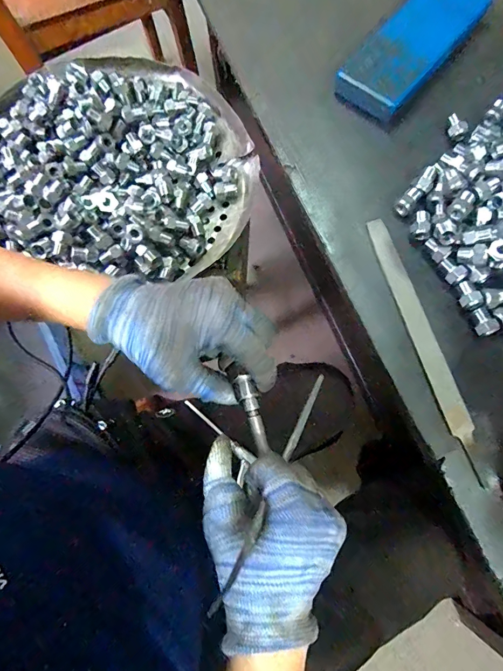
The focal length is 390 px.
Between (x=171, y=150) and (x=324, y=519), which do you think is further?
(x=171, y=150)

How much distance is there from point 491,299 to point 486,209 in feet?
0.33

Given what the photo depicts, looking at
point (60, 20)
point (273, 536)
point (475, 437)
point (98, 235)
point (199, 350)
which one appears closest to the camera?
point (273, 536)

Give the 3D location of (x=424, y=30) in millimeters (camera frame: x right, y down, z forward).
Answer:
(228, -403, 500)

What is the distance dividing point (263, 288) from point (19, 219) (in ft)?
2.28

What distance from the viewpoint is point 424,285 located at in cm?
42.5

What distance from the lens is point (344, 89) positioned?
48.4 cm

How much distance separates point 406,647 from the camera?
819 millimetres

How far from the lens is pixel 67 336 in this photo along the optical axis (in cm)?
51.5

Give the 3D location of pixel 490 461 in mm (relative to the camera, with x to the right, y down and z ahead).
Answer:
(237, 124, 371)

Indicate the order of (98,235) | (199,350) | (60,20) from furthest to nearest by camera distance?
(60,20)
(98,235)
(199,350)

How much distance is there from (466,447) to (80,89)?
2.076 ft

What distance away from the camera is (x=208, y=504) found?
0.24 m

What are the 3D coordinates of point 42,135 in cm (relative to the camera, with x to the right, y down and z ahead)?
(-28.0, -26.8, 52.9)

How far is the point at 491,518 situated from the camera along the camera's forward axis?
0.36 m

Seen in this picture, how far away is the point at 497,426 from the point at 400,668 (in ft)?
2.50

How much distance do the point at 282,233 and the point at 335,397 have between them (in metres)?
0.57

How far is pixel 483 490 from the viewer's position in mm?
364

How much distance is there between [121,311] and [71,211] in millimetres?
282

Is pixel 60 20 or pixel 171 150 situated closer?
pixel 171 150

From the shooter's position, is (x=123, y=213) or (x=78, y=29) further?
(x=78, y=29)

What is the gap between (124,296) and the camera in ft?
0.86

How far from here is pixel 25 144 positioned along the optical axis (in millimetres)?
523
